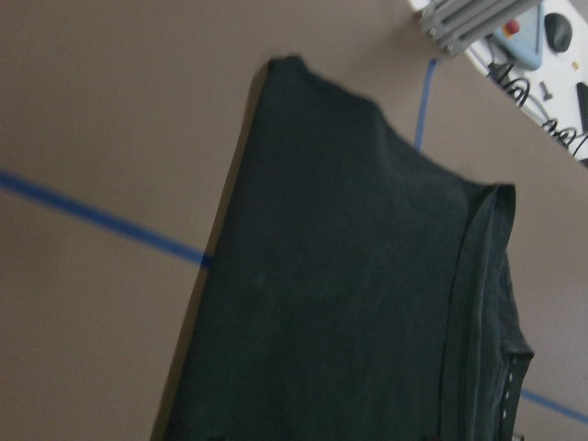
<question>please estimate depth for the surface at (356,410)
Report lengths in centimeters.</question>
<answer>Looks like 34.0 cm.</answer>
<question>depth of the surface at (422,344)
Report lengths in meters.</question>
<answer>I'd estimate 0.399 m.</answer>
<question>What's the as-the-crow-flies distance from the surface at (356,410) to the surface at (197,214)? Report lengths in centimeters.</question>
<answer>I get 19.8 cm.</answer>
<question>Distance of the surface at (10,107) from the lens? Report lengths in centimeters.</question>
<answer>Roughly 25.3 cm.</answer>
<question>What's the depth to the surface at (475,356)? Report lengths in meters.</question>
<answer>The surface at (475,356) sits about 0.432 m away.</answer>
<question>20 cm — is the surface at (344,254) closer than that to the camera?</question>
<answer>Nope</answer>
